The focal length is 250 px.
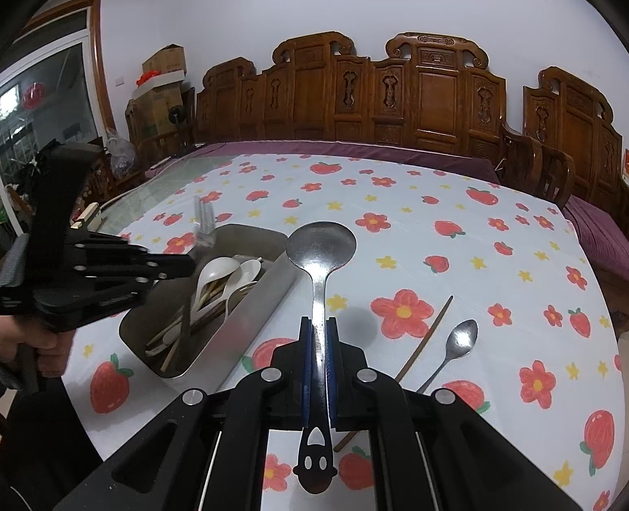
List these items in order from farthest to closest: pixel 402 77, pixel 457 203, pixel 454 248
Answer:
pixel 402 77
pixel 457 203
pixel 454 248

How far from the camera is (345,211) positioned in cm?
43.1

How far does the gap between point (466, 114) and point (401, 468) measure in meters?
1.322

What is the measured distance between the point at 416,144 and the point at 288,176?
82.8 cm

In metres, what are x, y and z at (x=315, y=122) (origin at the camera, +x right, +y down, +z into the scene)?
(0.003, -0.755, 1.289)

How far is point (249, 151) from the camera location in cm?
129.2

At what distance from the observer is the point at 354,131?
47.53 inches

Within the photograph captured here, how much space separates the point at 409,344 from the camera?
8.84 inches

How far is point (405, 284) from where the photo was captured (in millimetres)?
288

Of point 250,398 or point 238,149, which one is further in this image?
point 238,149

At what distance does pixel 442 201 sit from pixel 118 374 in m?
0.596

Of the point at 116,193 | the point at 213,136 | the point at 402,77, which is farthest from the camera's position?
the point at 213,136

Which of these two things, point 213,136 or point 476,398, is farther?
point 213,136

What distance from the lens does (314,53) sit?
1093mm

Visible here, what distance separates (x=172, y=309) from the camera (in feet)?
0.904

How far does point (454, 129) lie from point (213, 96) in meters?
1.656

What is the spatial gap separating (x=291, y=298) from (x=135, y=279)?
7.10 inches

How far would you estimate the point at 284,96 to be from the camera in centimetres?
130.3

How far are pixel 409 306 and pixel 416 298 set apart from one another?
0.016m

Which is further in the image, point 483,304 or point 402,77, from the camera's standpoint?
point 402,77

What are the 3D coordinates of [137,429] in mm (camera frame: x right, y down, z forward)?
(-182, 175, 160)

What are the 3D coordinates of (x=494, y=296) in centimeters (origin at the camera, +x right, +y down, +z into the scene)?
(22.3, 5.0, 25.2)

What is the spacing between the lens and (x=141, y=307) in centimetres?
23.1
